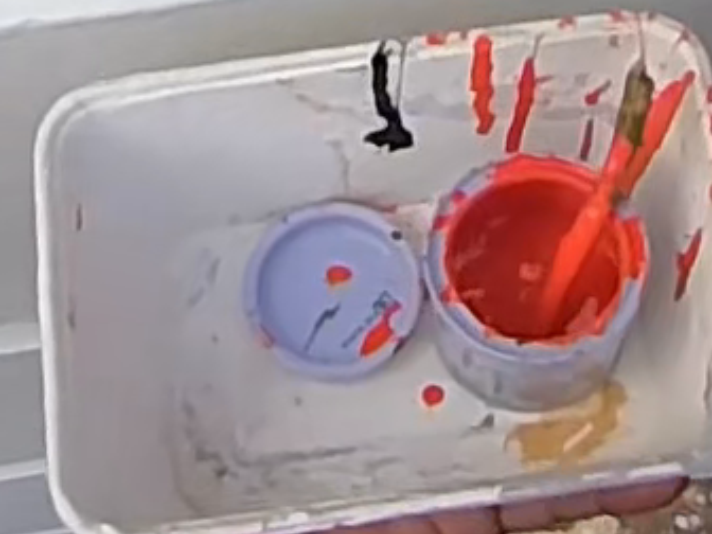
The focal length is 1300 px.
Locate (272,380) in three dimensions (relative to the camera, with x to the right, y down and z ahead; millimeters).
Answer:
(-25, 34, 388)

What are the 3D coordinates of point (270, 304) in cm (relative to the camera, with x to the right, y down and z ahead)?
(-2.6, 1.1, 39.2)

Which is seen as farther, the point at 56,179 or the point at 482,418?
the point at 482,418

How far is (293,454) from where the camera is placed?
0.380 metres

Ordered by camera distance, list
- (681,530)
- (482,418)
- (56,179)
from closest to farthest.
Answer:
(56,179) < (482,418) < (681,530)

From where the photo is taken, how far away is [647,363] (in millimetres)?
377

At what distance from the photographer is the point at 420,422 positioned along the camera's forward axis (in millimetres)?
380

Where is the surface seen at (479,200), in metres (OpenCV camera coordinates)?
(0.033, -0.018, 0.346)

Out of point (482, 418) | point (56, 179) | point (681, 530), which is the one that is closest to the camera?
point (56, 179)

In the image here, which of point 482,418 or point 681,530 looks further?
point 681,530

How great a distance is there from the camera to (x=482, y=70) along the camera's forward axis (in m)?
0.347

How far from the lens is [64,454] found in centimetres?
31.2

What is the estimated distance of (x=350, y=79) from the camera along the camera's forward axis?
348 mm

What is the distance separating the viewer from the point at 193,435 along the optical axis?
1.265 feet

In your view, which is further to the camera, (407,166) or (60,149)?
(407,166)

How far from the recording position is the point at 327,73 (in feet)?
1.126

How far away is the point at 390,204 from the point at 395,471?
8.1 cm

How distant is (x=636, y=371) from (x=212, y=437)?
4.97 inches

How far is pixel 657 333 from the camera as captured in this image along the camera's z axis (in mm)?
371

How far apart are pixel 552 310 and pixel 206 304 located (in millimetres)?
109

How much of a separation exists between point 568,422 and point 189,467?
0.112 meters

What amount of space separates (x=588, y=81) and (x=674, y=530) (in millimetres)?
1252

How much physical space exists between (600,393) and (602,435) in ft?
0.041
